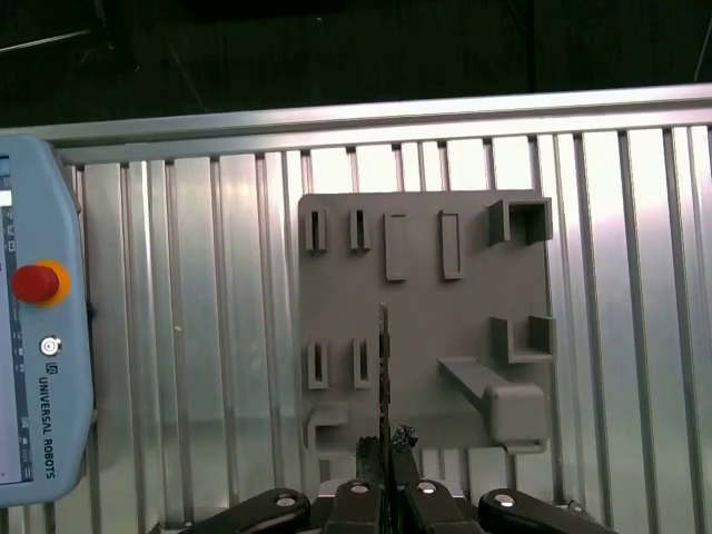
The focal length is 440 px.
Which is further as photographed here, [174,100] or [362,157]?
[174,100]

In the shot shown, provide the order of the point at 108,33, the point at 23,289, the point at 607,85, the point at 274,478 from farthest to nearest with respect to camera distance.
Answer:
the point at 607,85 > the point at 108,33 > the point at 274,478 > the point at 23,289

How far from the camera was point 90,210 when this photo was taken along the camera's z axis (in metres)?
0.378

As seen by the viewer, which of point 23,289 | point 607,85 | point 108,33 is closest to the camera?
point 23,289

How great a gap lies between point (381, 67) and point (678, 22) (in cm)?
83.3

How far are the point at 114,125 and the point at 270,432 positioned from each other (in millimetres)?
297

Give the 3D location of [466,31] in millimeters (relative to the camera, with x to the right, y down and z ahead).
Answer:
(305, -655, 1188)

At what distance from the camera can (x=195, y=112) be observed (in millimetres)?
1173

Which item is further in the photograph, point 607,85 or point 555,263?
point 607,85

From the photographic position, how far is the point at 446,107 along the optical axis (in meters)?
0.380

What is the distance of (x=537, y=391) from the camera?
23.4cm

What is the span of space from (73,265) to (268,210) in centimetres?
15.9

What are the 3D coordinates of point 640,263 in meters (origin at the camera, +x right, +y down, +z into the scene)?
(0.246, -0.009, 0.376)

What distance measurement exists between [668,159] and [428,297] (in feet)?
0.802

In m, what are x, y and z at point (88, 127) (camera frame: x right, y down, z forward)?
(-0.231, -0.126, 0.379)

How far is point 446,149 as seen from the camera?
1.252ft

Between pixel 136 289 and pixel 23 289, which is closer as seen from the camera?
pixel 23 289

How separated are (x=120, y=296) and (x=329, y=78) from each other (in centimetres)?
97.7

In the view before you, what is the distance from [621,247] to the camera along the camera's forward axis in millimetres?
377

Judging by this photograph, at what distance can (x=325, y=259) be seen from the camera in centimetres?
37.2

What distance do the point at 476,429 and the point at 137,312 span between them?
30.5cm

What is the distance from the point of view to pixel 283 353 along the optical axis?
14.78 inches

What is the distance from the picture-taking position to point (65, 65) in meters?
1.174
